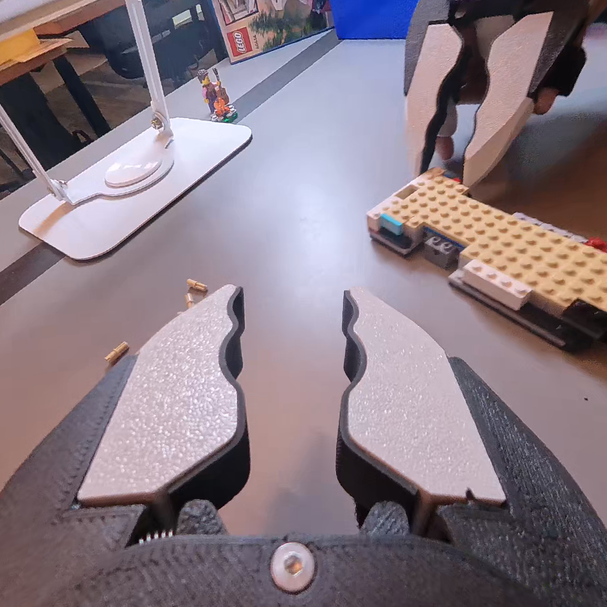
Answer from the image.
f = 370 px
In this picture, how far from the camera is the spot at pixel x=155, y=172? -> ~37.3 cm
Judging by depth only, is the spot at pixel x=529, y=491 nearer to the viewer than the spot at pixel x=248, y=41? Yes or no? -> Yes
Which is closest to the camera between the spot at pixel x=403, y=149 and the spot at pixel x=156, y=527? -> The spot at pixel x=156, y=527
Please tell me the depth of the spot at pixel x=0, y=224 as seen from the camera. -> ~38.7 cm
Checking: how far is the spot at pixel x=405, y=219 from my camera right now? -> ~22.8 cm
